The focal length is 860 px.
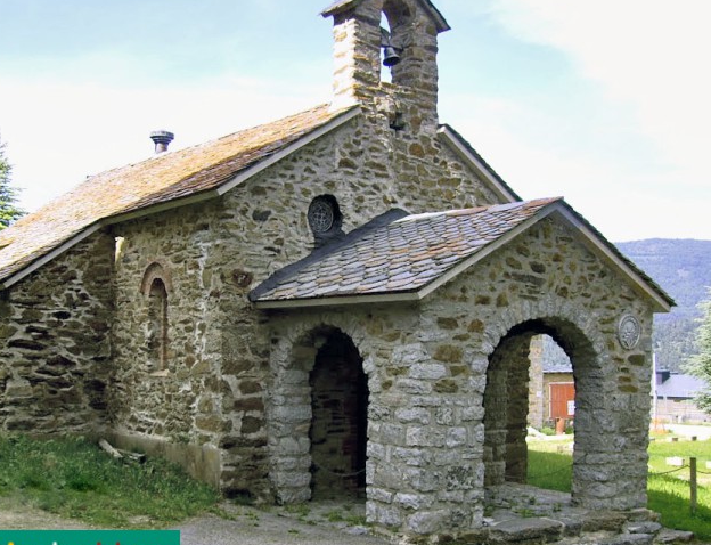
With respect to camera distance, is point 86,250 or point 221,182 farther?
point 86,250

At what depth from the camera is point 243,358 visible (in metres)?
12.4

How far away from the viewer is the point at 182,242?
13.2m

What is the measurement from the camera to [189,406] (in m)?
12.9

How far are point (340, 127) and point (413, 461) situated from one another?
18.6ft

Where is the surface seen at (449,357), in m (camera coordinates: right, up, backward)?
(1.12, -1.01, -10.30)

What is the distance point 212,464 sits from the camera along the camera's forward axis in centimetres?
1229

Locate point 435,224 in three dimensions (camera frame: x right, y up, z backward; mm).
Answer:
(1135, 685, -12144)

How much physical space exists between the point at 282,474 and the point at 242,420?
97 cm

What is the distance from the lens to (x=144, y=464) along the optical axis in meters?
13.4

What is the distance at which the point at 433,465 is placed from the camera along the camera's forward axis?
10.2 meters

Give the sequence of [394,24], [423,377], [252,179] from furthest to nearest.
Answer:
1. [394,24]
2. [252,179]
3. [423,377]

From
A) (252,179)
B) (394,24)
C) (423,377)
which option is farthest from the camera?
(394,24)

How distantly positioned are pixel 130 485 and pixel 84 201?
937 cm

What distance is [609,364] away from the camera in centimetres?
1205

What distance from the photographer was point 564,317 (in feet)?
37.9

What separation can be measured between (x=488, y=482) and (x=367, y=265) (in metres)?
5.38

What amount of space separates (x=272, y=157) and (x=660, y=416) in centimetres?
4765

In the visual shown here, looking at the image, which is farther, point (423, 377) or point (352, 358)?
point (352, 358)

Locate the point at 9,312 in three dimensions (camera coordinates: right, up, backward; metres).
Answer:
(-5.72, -0.67, -14.35)

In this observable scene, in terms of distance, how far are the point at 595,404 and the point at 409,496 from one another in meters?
3.40

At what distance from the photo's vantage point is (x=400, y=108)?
14398 millimetres

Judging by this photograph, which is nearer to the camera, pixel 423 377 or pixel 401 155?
pixel 423 377
